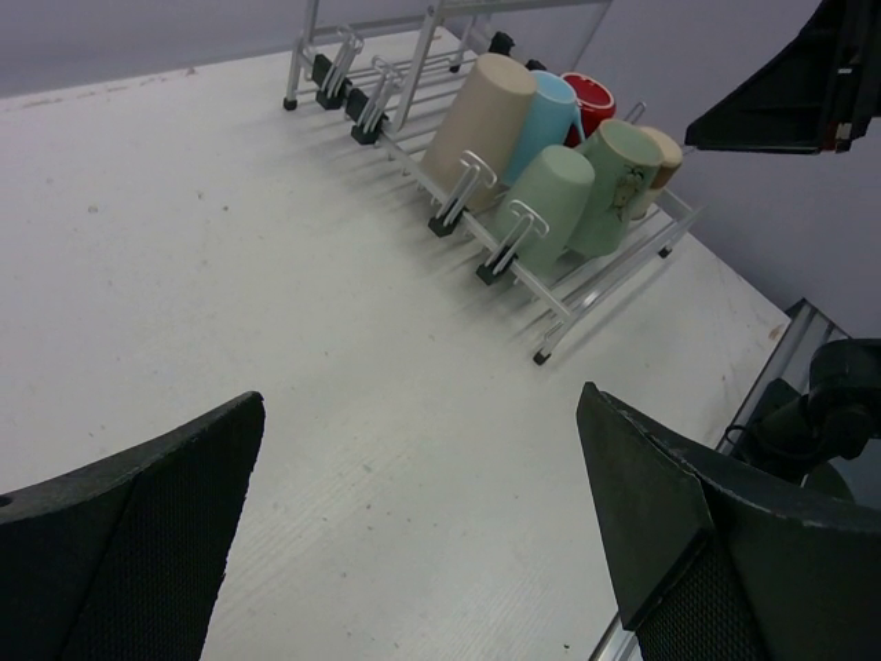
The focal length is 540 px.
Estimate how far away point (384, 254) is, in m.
0.548
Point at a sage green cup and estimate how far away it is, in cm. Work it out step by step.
Position in the image: (625, 157)
Endpoints: (571, 247), (635, 127)
Size in pixels = √((635 - 571)² + (247 - 127)²) = 136 px
Real size ≈ 13.5 cm
Distance = focal length × real size / size in pixels = 540 × 13.5 / 136 = 53.6 cm
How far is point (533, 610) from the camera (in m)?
0.399
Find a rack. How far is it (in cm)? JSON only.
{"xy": [393, 90], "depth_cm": 50.5}
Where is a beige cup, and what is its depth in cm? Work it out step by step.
Position in the image: (487, 113)
Endpoints: (449, 190), (518, 63)
Size in pixels = √((518 - 449)² + (190 - 63)²) = 145 px
Real size ≈ 13.0 cm
Distance = focal length × real size / size in pixels = 540 × 13.0 / 145 = 48.4 cm
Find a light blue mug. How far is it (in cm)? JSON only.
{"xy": [555, 110], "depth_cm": 53.7}
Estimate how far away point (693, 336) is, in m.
0.646
